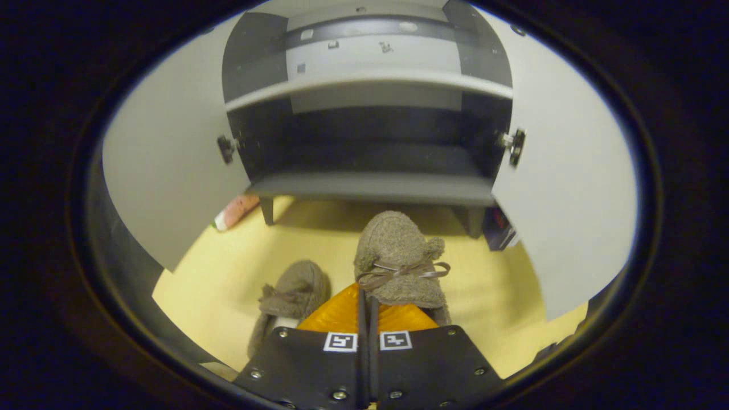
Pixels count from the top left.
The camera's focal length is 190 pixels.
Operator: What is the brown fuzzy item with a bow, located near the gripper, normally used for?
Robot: It appears to be a slipper or soft shoe, which is normally worn on the foot.
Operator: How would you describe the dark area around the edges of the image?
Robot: Black, rounded fisheye vignetting
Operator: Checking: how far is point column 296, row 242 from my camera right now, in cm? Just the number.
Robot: 34.2
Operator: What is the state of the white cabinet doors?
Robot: Both of the white cabinet doors are open.
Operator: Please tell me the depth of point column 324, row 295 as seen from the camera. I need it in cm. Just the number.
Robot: 24.8
